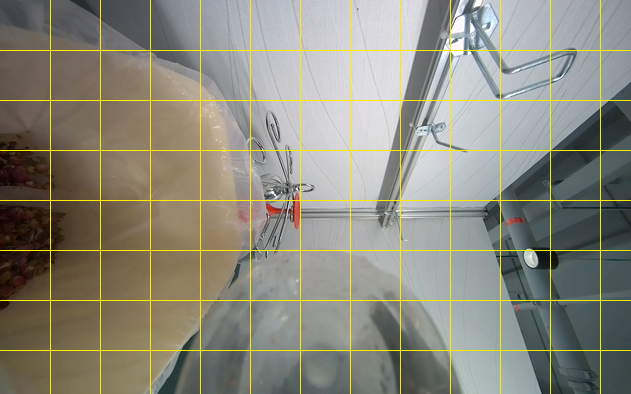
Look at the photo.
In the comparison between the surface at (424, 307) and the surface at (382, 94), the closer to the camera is the surface at (382, 94).
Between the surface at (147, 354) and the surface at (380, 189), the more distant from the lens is the surface at (380, 189).
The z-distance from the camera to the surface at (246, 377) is 10.3 cm.
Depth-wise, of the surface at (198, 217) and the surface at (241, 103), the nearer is the surface at (198, 217).
